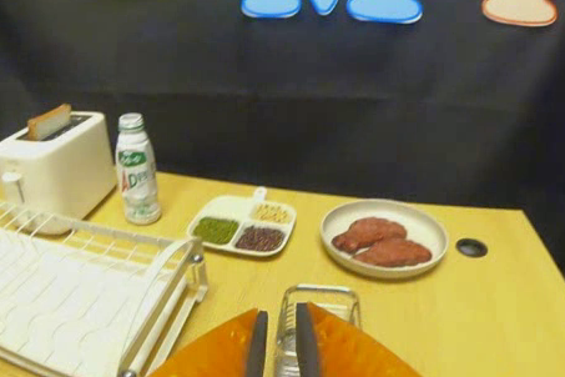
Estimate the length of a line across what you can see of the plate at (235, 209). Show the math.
Real span ~ 15.8 cm
Opposite edges: (199, 211), (292, 228)
Apparent span = sqrt((292 - 199)**2 + (228 - 211)**2) = 95 px
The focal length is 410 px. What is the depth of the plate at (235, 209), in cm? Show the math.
Depth = focal length * real span / apparent span = 410 * 15.8 / 95 = 68.2 cm
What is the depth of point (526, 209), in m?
0.803
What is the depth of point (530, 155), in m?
0.760
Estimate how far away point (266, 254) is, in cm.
56.1
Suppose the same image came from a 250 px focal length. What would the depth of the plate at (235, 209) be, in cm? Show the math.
Depth = focal length * real span / apparent span = 250 * 15.8 / 95 = 41.6 cm
